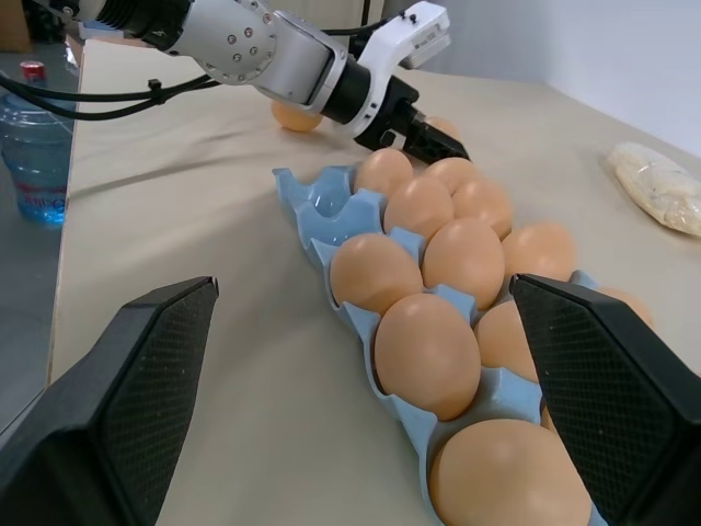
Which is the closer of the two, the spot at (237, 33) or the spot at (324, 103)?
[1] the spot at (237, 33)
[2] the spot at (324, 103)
[1] the spot at (237, 33)
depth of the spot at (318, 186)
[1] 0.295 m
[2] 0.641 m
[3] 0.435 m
[1] 0.295 m
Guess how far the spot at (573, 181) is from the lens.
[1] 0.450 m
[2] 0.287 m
[1] 0.450 m
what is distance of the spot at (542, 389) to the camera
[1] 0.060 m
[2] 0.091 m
[2] 0.091 m
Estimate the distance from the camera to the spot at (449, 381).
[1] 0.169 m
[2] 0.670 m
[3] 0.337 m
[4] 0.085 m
[1] 0.169 m
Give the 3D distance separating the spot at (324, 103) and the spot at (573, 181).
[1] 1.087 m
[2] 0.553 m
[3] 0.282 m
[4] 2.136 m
[3] 0.282 m
